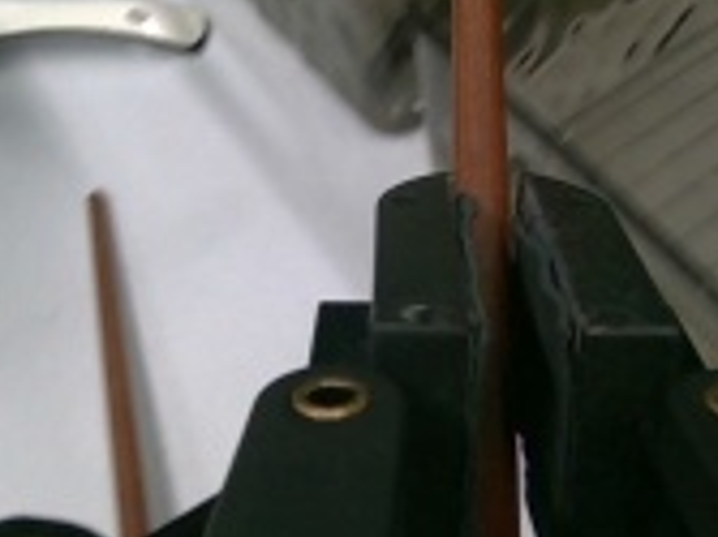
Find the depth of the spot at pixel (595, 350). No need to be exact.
7 cm.
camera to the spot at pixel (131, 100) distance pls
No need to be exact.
29 cm.
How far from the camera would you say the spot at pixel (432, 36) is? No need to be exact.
18 cm.
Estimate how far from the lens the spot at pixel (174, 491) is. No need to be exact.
22 cm.
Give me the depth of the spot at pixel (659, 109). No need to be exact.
26 cm.
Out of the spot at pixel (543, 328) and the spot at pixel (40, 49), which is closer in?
The spot at pixel (543, 328).
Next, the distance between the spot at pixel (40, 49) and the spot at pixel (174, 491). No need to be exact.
16 cm.
